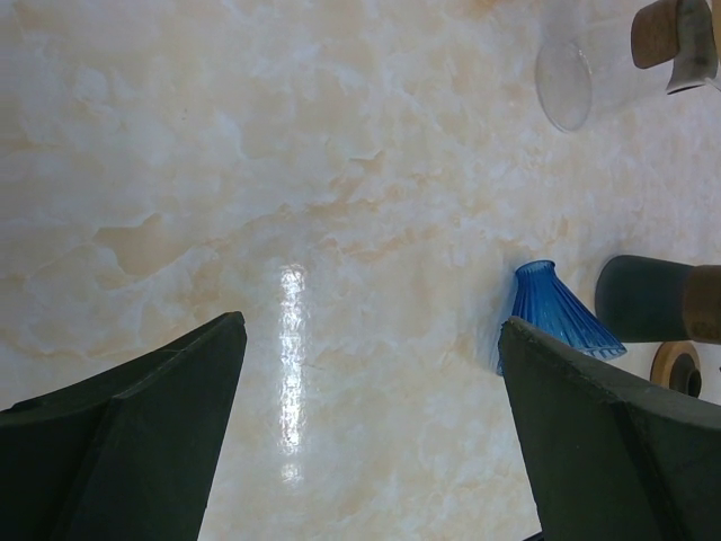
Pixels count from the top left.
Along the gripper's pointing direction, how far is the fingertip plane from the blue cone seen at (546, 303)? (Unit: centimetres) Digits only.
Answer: 12.1
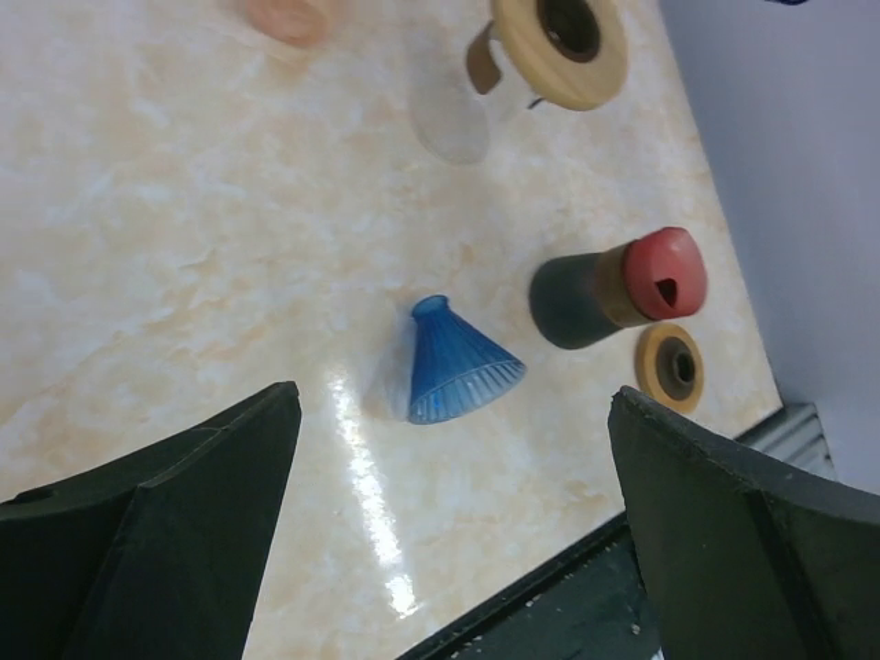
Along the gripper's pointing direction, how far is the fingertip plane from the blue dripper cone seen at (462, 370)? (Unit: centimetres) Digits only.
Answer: 13.3
